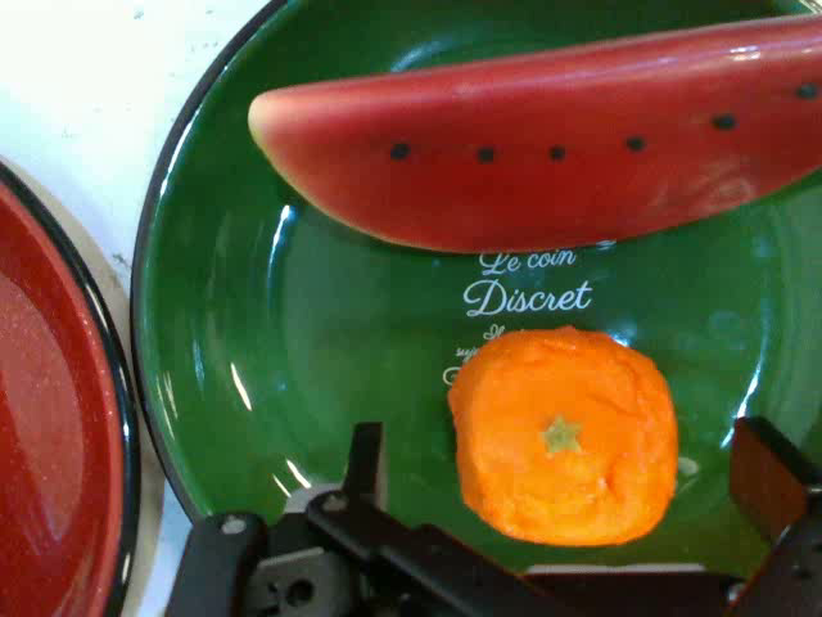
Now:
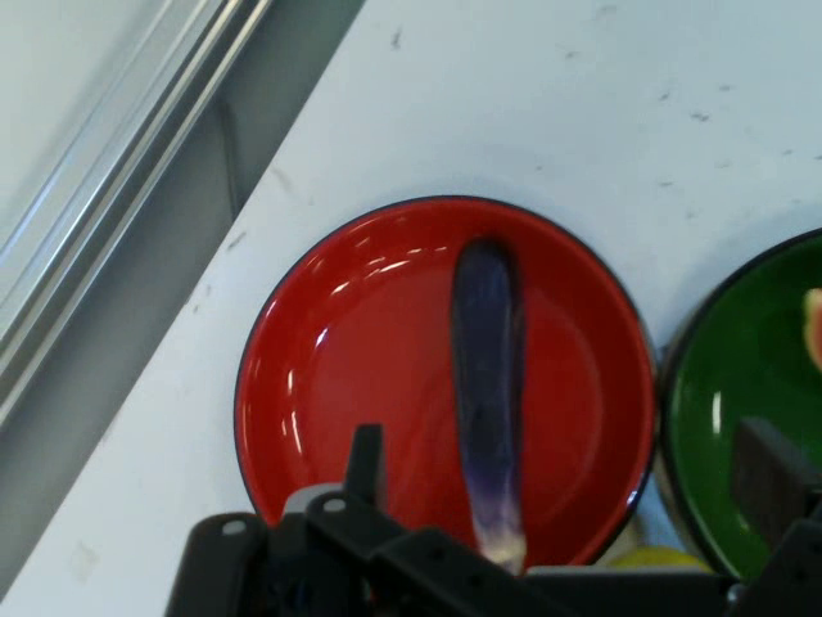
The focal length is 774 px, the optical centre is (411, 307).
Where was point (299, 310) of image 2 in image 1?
out of view
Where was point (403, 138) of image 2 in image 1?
out of view
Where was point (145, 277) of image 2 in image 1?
out of view
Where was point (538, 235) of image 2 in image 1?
out of view
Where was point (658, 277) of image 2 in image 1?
[111, 151]
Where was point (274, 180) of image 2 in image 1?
out of view
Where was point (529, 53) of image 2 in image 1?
out of view
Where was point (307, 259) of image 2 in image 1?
out of view
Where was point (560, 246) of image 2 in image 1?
out of view
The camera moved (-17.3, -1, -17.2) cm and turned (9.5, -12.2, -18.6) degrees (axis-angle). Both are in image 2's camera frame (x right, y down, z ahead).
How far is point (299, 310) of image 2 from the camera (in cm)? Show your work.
In image 1: out of view, so can't triangulate
Depth by eye ≈ 49.0 cm
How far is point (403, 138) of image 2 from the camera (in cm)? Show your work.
In image 1: out of view, so can't triangulate
Depth by eye ≈ 53.5 cm
